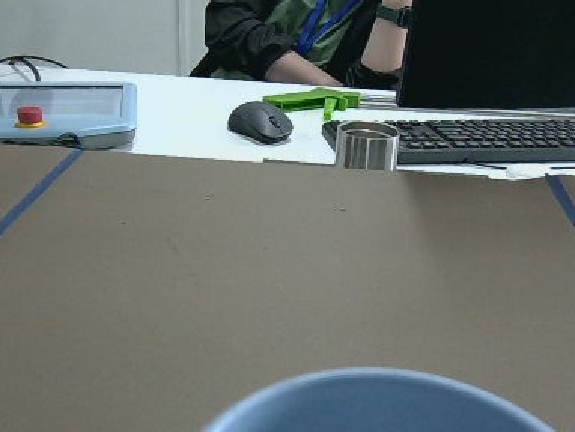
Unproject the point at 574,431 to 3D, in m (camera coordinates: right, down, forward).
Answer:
(0.129, 0.097, 0.305)

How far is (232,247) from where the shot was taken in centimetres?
45.2

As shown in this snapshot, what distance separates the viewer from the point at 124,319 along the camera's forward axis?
372 millimetres

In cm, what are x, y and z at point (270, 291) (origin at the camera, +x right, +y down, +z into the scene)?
(-1.0, 4.4, 40.5)

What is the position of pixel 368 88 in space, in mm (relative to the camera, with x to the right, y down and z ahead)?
(149, -235, 1289)

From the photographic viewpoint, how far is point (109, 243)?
450mm

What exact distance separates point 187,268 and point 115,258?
0.046 metres

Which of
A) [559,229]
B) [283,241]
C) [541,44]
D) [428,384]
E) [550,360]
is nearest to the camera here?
[428,384]

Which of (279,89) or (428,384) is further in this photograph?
(279,89)

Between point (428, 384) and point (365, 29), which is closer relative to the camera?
point (428, 384)

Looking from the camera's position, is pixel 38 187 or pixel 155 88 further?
pixel 155 88

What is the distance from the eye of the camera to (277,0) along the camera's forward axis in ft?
4.853

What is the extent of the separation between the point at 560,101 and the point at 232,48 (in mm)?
859

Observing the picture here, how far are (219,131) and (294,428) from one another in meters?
0.851

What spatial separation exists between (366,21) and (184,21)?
3.896ft

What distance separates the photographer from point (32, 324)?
363mm

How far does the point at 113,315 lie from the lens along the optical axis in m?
0.374

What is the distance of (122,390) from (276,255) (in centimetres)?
15.5

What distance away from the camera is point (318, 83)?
4.565 feet

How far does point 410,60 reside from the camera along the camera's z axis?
2.061 feet

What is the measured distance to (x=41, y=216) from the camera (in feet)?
1.583

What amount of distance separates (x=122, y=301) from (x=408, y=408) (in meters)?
0.255

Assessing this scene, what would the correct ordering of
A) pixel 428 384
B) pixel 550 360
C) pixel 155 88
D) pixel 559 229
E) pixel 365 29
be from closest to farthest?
1. pixel 428 384
2. pixel 550 360
3. pixel 559 229
4. pixel 155 88
5. pixel 365 29
